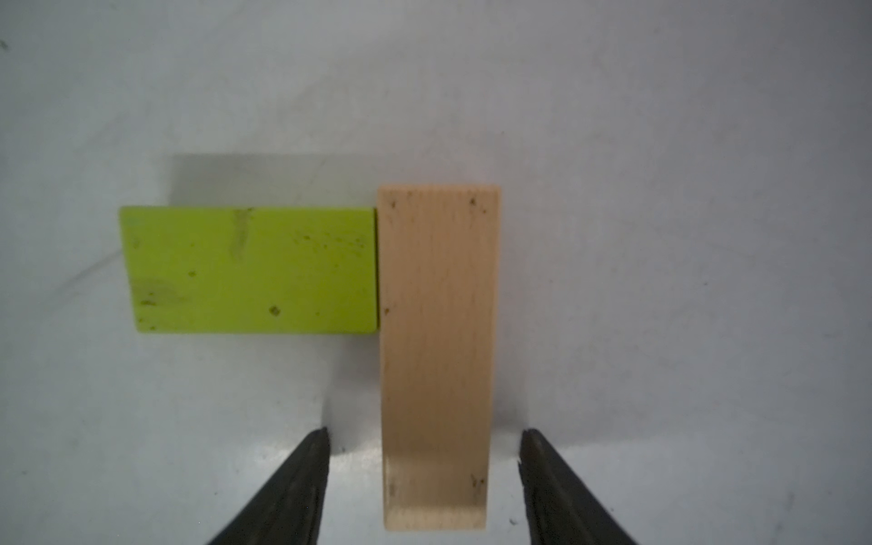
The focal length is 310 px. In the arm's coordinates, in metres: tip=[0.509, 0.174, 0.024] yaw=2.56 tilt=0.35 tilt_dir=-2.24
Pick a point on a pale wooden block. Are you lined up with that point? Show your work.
Pale wooden block: at (437, 222)
Going straight down, the gripper lands at: (426, 446)
Error right in the picture ≈ 0.002 m
Error up in the picture ≈ 0.064 m
Picture right, in the arm's axes = (cos(yaw), sin(yaw)) = (cos(2.56), sin(2.56)) = (-0.836, 0.549)
Picture up, in the arm's axes = (-sin(yaw), cos(yaw)) = (-0.549, -0.836)
Move = error right × picture right + error up × picture up = 0.002 × (-0.836, 0.549) + 0.064 × (-0.549, -0.836) = (-0.037, -0.052) m
New position = tip + move = (0.509, 0.174) + (-0.037, -0.052) = (0.472, 0.122) m
Length of the move = √((-0.037)² + (-0.052)²) = 0.064 m
Lined up (within 0.02 m)? 0.064 ≥ 0.02, so no
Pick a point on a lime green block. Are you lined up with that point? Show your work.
Lime green block: at (225, 269)
Going straight down, the gripper lands at: (426, 446)
Error right in the picture ≈ -0.048 m
Error up in the picture ≈ 0.053 m
Picture right, in the arm's axes = (cos(yaw), sin(yaw)) = (cos(2.56), sin(2.56)) = (-0.836, 0.549)
Picture up, in the arm's axes = (-sin(yaw), cos(yaw)) = (-0.549, -0.836)
Move = error right × picture right + error up × picture up = -0.048 × (-0.836, 0.549) + 0.053 × (-0.549, -0.836) = (0.011, -0.071) m
New position = tip + move = (0.509, 0.174) + (0.011, -0.071) = (0.520, 0.103) m
Length of the move = √(0.011² + (-0.071)²) = 0.072 m
Lined up (within 0.02 m)? 0.072 ≥ 0.02, so no
